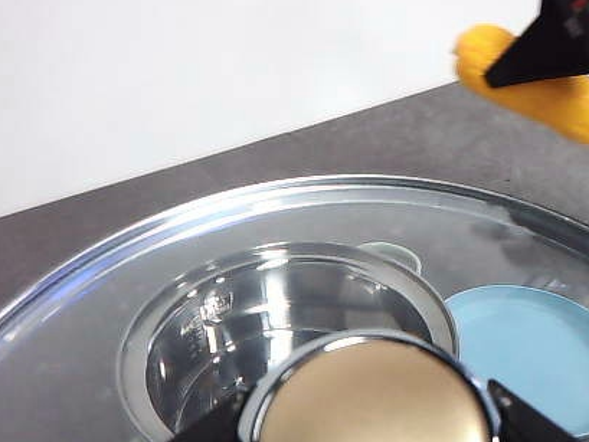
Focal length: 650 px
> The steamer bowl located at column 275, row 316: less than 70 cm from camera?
yes
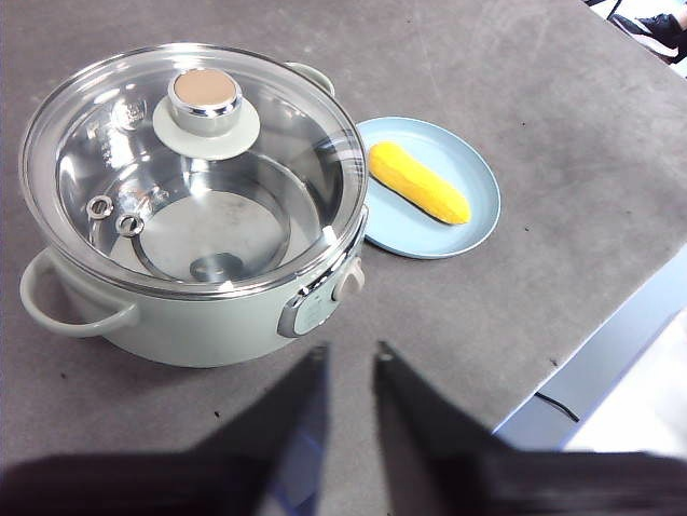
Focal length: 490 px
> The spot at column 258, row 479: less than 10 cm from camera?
yes
